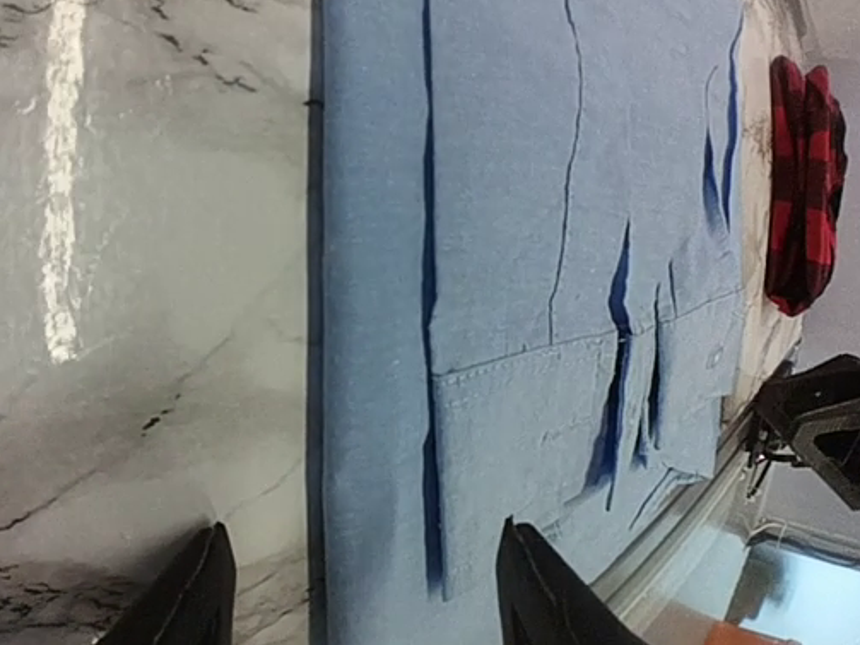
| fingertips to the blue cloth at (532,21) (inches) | right by 1.7, up by 3.4, forward by 3.4 |
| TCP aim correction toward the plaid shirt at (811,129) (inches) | right by 13.4, up by 1.3 |
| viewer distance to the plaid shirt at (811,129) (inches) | 13.3 |
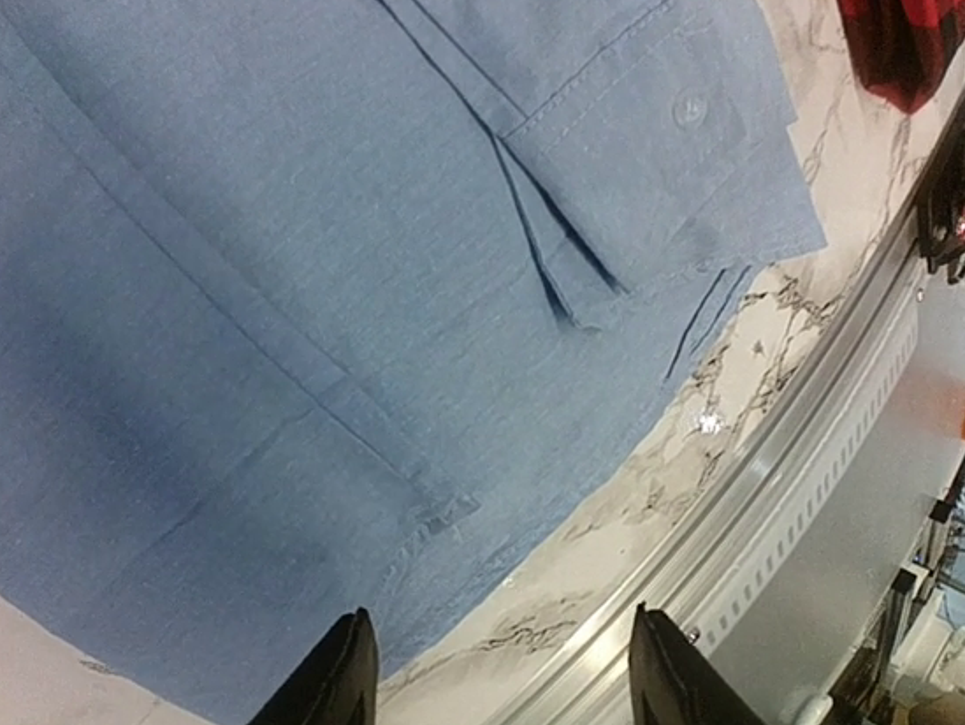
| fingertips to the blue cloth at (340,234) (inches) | left by 1.3, up by 2.2, forward by 2.1 |
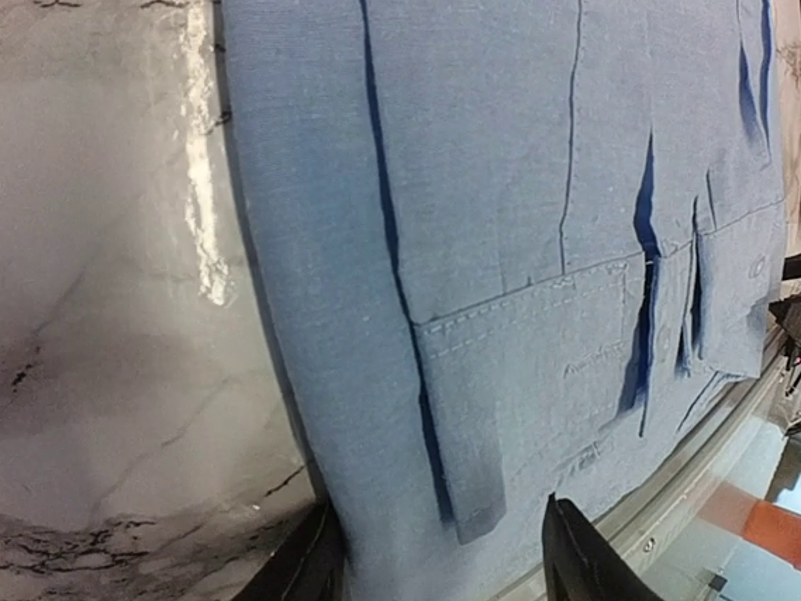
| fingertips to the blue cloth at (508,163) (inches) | right by 0.6, up by 2.7, forward by 1.6 |
